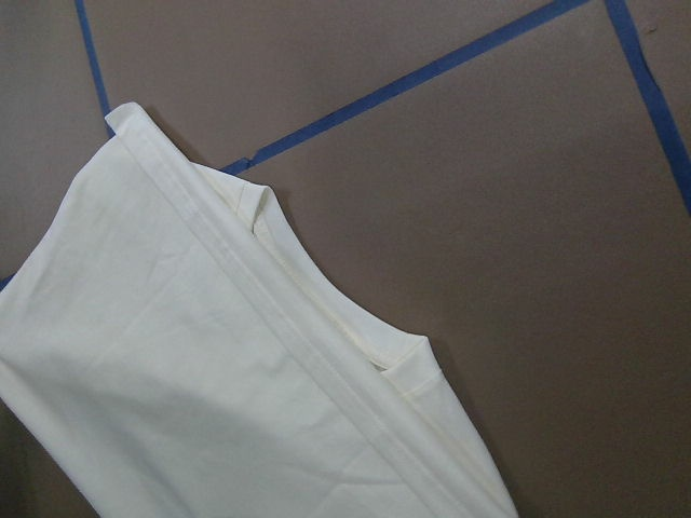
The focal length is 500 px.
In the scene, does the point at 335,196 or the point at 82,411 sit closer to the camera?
the point at 335,196

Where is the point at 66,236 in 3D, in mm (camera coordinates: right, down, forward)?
(-261, -19, 464)

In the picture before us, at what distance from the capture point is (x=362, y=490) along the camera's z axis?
0.345 m

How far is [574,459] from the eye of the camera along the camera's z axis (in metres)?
0.294

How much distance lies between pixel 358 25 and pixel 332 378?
252mm

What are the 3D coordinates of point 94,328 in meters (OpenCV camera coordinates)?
(-0.225, 0.064, 0.444)

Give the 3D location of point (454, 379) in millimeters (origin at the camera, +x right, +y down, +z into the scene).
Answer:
(69, 79, 323)

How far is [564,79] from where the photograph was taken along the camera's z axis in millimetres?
301

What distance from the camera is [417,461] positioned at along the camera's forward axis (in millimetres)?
330

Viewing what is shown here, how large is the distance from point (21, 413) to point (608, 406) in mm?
497

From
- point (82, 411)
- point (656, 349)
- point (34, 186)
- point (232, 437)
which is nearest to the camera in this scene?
point (656, 349)

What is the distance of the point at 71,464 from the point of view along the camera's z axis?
1.458 feet

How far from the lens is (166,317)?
0.412 m

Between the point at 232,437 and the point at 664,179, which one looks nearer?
the point at 664,179

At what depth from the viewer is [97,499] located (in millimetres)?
430

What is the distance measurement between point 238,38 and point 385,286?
0.755ft

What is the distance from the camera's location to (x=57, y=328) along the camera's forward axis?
1.515 feet

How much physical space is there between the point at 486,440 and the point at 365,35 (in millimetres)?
285

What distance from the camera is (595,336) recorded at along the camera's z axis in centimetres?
29.1

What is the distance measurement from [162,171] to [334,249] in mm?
168

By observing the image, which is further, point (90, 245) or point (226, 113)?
point (90, 245)

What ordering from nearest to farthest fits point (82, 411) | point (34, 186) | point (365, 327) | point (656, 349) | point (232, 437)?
point (656, 349), point (365, 327), point (232, 437), point (82, 411), point (34, 186)

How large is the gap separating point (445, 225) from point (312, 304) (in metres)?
0.111
